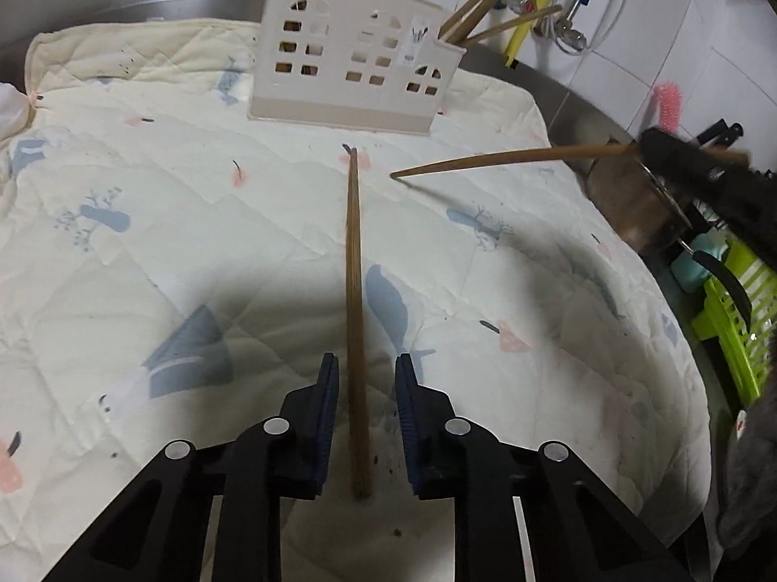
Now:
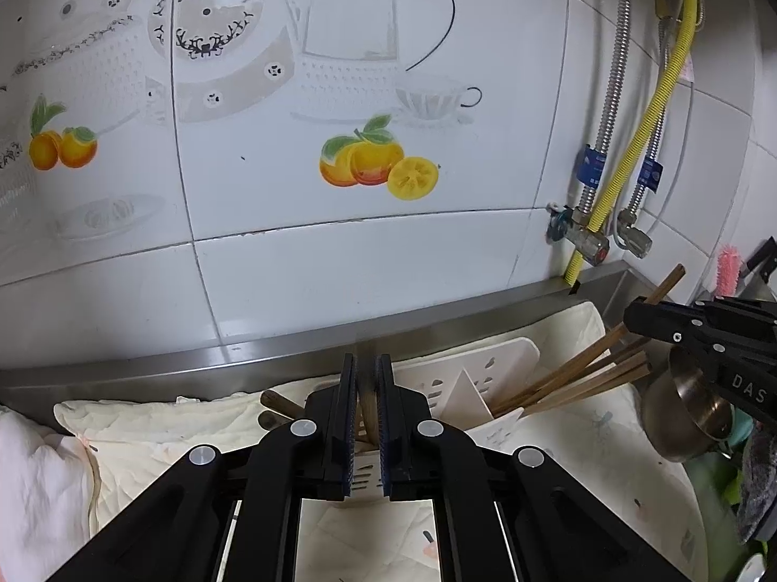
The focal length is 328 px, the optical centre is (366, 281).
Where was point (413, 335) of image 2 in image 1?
hidden
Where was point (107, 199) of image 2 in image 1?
out of view
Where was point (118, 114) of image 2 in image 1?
out of view
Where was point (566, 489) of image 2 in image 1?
on the gripper
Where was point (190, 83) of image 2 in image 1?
out of view
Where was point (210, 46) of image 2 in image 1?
out of view
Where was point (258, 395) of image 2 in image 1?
[217, 19]
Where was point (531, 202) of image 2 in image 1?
out of view
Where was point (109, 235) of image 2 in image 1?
out of view
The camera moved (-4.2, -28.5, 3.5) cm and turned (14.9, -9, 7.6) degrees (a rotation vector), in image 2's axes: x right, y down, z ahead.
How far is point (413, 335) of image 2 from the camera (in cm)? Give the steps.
Same point in image 1: hidden, so can't triangulate
Depth by eye: about 33.2 cm
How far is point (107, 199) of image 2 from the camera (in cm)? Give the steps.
Same point in image 1: out of view, so can't triangulate
Depth by eye: about 17.4 cm
